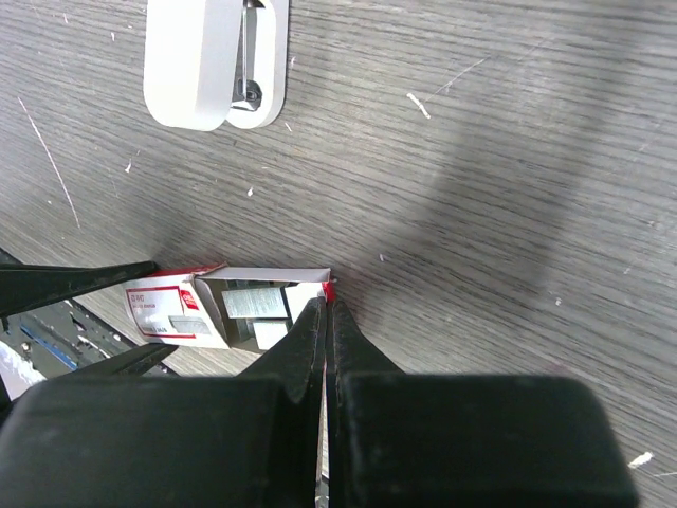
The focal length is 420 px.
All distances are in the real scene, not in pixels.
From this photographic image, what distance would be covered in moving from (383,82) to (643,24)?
6.4cm

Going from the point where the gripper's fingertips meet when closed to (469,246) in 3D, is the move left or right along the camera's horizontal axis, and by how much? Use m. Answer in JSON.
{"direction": "right", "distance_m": 0.044}

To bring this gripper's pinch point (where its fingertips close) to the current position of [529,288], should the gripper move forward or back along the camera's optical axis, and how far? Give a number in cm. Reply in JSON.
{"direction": "back", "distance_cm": 2.6}

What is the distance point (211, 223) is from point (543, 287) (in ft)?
0.445

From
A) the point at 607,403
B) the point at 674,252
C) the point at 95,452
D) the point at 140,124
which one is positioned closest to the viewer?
the point at 95,452

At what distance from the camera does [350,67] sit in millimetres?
130

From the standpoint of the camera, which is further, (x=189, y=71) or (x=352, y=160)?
(x=352, y=160)

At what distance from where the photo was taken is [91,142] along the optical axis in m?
0.214

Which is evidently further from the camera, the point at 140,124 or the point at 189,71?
the point at 140,124

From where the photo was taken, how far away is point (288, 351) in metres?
0.094

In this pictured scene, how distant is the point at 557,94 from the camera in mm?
104

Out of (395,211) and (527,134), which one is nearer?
(527,134)

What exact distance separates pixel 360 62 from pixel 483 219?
6.1cm

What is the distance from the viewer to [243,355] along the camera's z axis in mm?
205

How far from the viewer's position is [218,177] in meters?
0.175

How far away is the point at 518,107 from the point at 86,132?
207mm

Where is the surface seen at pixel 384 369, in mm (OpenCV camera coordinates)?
(10, 22, 84)

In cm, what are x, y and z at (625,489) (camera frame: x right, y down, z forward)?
(2.1, 1.7, 3.0)

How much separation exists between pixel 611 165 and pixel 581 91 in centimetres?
2.0

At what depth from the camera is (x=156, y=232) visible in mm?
210

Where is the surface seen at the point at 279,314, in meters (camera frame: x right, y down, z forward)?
(-0.021, 0.022, 0.162)

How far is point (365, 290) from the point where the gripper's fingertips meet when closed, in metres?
0.016

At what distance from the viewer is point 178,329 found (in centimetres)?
19.8

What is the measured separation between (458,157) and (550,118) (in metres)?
0.025

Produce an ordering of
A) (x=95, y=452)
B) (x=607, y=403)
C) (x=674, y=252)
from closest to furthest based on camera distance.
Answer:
(x=95, y=452) < (x=674, y=252) < (x=607, y=403)

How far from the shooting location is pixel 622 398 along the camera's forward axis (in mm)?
119

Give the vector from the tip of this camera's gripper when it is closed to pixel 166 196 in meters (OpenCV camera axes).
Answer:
(-0.077, -0.047, 0.047)
